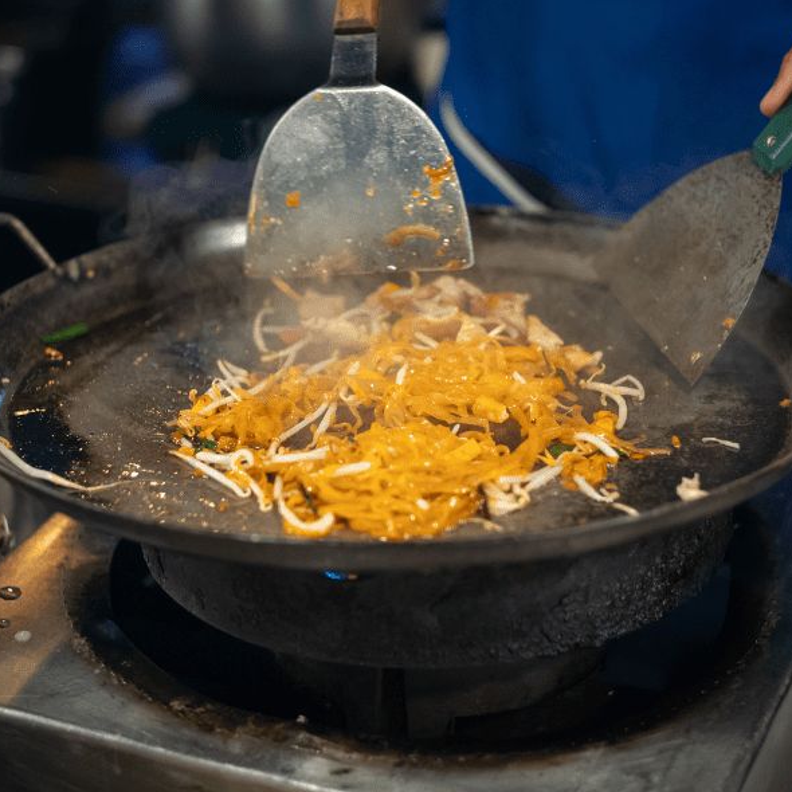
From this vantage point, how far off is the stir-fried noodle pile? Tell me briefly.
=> I'd estimate 897 mm.
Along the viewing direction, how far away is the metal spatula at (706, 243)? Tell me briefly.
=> Maybe 962 mm.
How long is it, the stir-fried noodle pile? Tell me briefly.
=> About 261 mm.
